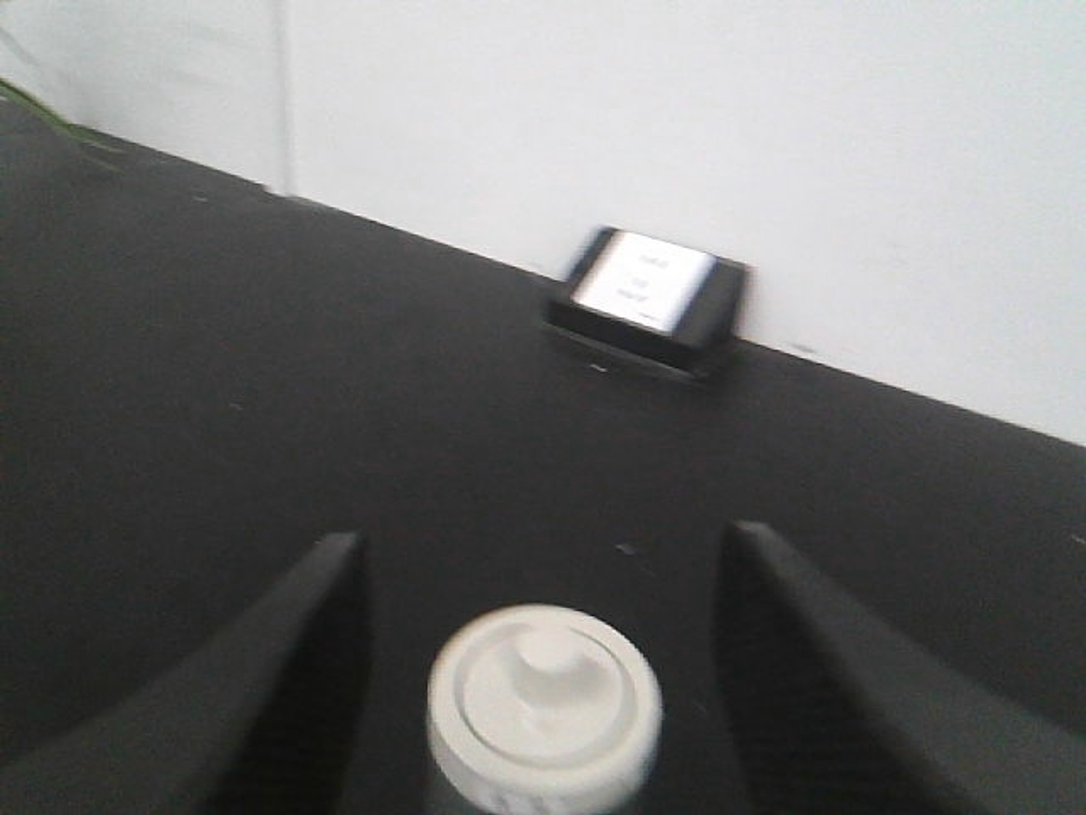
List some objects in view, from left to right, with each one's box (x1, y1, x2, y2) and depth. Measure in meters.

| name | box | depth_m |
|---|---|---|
| white bottle | [428, 604, 662, 815] | 0.285 |
| black box | [546, 228, 748, 377] | 0.677 |

